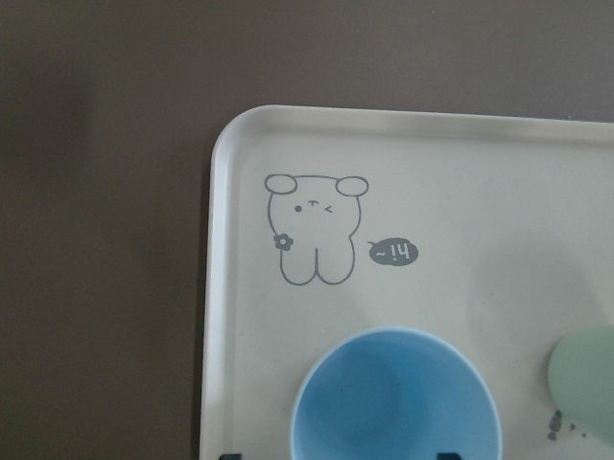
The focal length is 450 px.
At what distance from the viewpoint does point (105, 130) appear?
0.25 metres

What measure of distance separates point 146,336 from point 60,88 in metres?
0.15

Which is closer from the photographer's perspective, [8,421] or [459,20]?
[8,421]

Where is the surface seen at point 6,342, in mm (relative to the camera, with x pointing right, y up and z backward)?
(-155, -57, -229)

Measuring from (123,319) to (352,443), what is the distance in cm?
13.9

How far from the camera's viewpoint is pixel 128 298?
0.782ft

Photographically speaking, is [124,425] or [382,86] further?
[382,86]

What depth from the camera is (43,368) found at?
0.751ft

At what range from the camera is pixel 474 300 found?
25.8 cm

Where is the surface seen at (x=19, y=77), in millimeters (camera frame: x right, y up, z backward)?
(-162, 88, -250)

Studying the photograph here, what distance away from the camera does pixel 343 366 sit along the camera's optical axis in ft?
0.80

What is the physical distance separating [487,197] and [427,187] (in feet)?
0.12

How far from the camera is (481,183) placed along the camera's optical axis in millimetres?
270

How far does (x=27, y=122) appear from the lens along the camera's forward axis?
0.810 ft

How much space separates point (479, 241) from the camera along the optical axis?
10.38 inches

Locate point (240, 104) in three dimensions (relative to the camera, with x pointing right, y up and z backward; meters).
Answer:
(-0.039, 0.075, -0.262)

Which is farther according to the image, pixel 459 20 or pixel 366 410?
pixel 459 20

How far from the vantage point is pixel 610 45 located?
0.30 metres

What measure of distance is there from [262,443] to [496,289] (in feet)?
0.51

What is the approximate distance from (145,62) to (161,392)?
18.6 centimetres

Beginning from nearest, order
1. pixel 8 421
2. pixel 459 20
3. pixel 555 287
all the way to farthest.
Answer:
pixel 8 421 → pixel 555 287 → pixel 459 20

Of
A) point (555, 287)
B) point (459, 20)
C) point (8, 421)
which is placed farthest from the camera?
point (459, 20)

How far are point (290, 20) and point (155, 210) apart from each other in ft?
0.47
